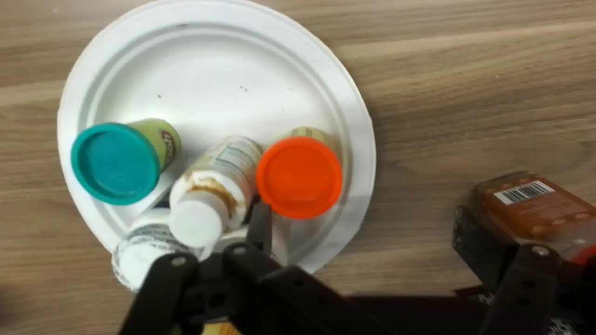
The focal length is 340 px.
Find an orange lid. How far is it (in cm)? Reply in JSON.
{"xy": [299, 170], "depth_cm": 19.8}
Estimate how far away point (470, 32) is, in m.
0.219
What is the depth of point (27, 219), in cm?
27.7
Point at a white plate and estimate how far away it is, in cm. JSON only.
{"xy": [206, 64], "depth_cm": 22.7}
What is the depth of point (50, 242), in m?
0.285
